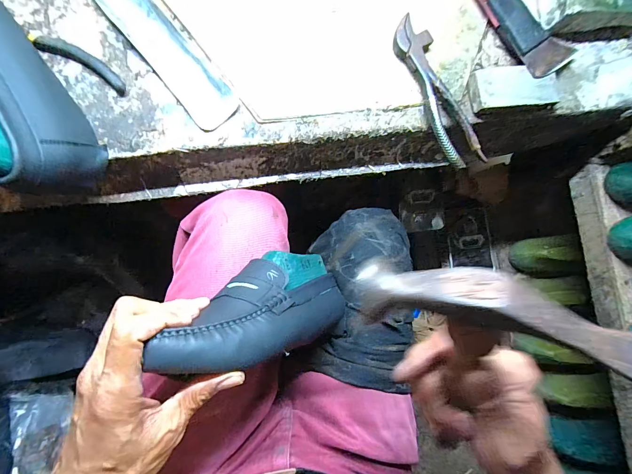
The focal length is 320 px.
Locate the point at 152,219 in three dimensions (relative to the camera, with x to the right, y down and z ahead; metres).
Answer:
(-0.336, -0.035, 0.665)

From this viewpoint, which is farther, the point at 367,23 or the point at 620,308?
the point at 620,308

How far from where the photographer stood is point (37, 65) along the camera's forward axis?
0.31 meters

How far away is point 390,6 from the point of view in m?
0.39

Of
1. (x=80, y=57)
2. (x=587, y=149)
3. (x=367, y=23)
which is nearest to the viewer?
(x=80, y=57)

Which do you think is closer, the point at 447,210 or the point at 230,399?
the point at 230,399

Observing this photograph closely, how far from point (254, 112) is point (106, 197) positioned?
200 mm

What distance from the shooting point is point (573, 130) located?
481 millimetres

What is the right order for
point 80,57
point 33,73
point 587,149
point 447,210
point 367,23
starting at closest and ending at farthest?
point 33,73 → point 80,57 → point 367,23 → point 587,149 → point 447,210

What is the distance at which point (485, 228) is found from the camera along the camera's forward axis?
76.7 cm

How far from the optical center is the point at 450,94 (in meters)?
0.38

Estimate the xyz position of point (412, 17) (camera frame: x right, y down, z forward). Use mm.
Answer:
(115, -261, 385)

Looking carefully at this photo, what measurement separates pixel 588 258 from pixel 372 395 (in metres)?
0.44

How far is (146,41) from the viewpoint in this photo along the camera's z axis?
0.35 m

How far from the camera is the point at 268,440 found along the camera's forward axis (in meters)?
0.38

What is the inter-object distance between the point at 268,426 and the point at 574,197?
608 mm

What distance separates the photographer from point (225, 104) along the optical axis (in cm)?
35.6

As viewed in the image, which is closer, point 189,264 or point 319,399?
point 189,264

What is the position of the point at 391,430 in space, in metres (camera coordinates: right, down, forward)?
(0.093, 0.238, 0.398)

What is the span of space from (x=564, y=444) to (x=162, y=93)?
0.97m

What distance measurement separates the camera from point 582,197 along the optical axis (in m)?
0.55

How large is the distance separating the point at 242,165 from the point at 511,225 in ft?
2.04

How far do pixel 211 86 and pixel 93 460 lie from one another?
1.133ft
